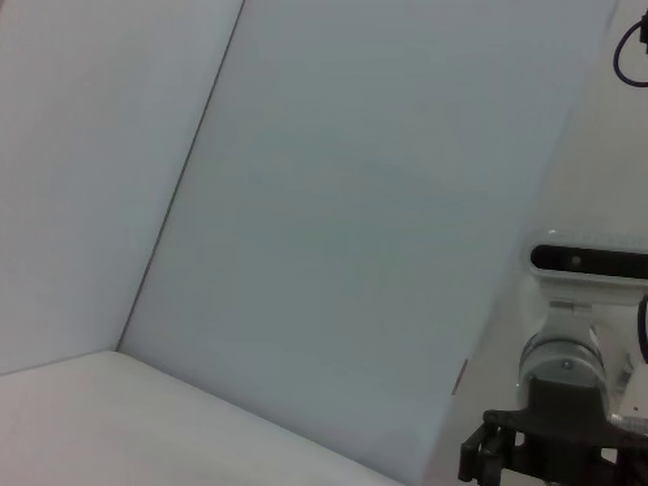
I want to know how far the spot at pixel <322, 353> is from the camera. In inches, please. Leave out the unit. 35.9
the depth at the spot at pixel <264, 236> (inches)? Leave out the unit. 36.5
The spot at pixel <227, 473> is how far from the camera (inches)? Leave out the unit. 28.6
